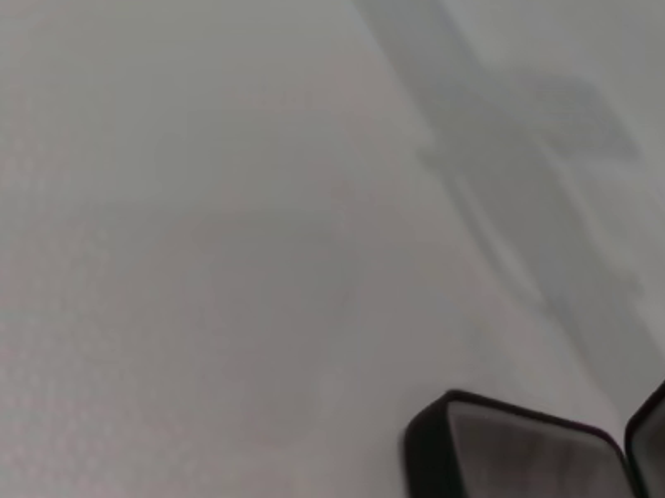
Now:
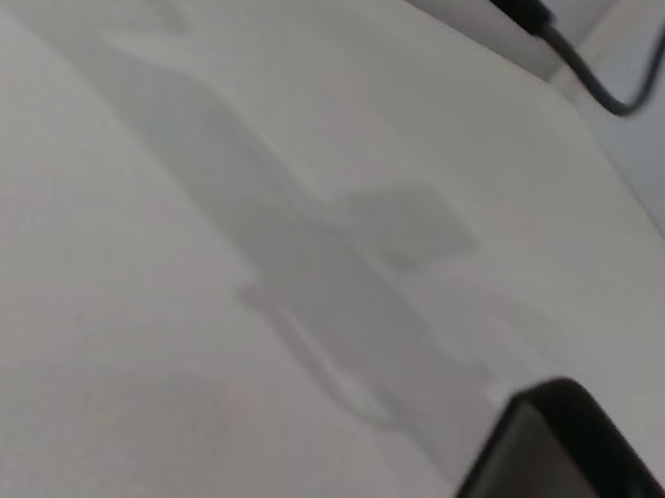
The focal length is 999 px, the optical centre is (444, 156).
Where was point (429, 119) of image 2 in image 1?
[608, 37]
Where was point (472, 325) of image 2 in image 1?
[630, 240]
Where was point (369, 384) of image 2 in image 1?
[527, 266]
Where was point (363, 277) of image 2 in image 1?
[531, 165]
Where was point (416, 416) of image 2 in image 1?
[568, 308]
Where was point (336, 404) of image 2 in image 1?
[495, 275]
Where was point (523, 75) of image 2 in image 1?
out of view
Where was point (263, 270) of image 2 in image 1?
[440, 132]
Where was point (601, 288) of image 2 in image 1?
out of view
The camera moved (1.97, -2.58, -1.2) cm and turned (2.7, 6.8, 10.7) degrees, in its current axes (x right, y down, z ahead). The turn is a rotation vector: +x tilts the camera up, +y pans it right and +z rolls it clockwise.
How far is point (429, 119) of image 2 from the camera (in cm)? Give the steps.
Match in image 1: (608, 37)
Lens distortion: small
Corrected for the turn = (608, 37) rotated by (-2.7, -6.8, -10.7) degrees = (468, 68)
Disparity in y = 68 − 119 = -51 px
Pixels from centre = 68 − 156 = -88 px
Depth = (focal length × move down − pixels from centre × move ahead) / disparity = (999 × (-2.58) − (-88) × (-1.2)) / (-51) = (-2577.42 − 105.6) / (-51) = -2683.02 / (-51) = 52.6 cm
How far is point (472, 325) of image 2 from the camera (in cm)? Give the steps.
Match in image 1: (630, 240)
Lens distortion: small
Corrected for the turn = (630, 240) rotated by (-2.7, -6.8, -10.7) degrees = (527, 261)
Disparity in y = 261 − 325 = -64 px
Pixels from centre = 261 − 156 = 105 px
Depth = (focal length × move down − pixels from centre × move ahead) / disparity = (999 × (-2.58) − 105 × (-1.2)) / (-64) = (-2577.42 − (-126)) / (-64) = -2451.42 / (-64) = 38.3 cm
